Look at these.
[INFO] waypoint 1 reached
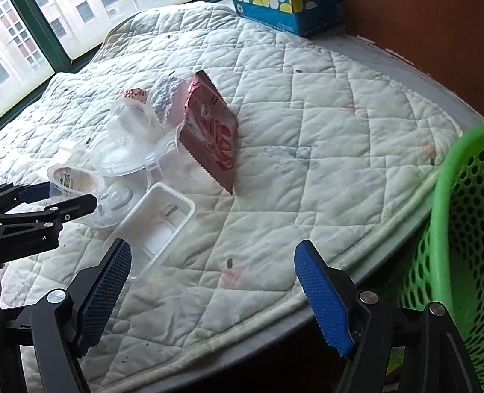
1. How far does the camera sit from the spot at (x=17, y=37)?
40.8 centimetres
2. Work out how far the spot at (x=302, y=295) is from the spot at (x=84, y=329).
16.4 centimetres
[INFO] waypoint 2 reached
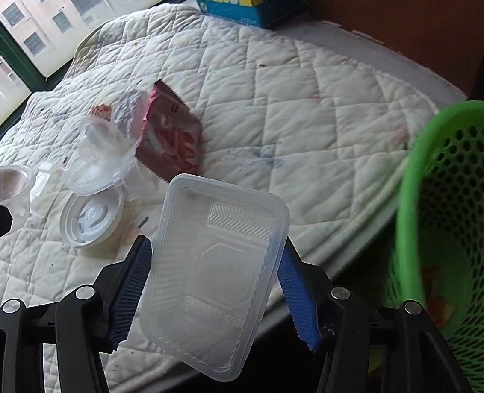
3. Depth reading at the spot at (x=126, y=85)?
40.5 centimetres
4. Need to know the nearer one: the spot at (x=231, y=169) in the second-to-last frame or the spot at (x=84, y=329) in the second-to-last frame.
The spot at (x=84, y=329) in the second-to-last frame
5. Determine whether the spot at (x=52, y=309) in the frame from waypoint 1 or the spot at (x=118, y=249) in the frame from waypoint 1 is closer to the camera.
The spot at (x=52, y=309) in the frame from waypoint 1
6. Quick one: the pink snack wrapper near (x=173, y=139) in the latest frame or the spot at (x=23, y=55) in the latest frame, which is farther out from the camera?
The spot at (x=23, y=55) in the latest frame
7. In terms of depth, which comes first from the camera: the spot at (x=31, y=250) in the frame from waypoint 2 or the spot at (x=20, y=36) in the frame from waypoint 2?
The spot at (x=31, y=250) in the frame from waypoint 2
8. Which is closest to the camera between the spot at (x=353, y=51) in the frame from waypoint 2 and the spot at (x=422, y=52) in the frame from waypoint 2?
The spot at (x=422, y=52) in the frame from waypoint 2
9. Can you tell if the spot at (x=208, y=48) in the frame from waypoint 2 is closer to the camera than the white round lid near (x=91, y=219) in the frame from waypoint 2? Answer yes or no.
No
